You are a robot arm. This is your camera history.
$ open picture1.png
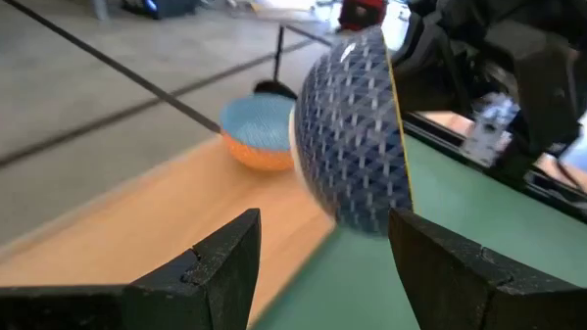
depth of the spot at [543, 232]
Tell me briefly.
Roughly 0.475 meters.
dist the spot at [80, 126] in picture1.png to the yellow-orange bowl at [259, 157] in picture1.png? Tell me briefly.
Straight line: 1.881 meters.
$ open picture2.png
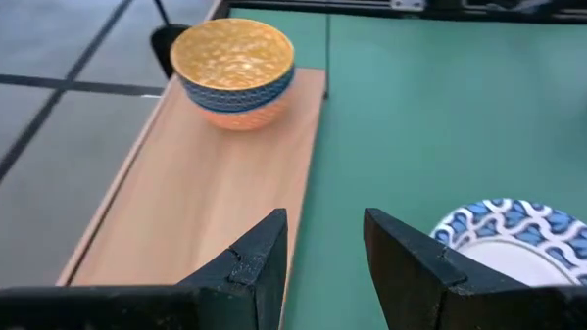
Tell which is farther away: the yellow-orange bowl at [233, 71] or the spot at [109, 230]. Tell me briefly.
The yellow-orange bowl at [233, 71] lies farther out.
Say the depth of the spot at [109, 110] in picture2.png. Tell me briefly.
It's 1.708 meters away.
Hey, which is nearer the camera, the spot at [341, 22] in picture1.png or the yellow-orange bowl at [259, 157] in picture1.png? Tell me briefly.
The yellow-orange bowl at [259, 157] in picture1.png is closer.
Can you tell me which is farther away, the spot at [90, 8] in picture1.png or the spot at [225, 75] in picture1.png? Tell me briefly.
The more distant is the spot at [90, 8] in picture1.png.
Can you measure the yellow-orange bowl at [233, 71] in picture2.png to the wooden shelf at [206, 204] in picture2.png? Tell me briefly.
The distance is about 0.154 meters.
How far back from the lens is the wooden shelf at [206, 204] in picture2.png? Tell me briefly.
Estimated at 0.329 meters.
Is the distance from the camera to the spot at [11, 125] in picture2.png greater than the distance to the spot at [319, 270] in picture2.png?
Yes.
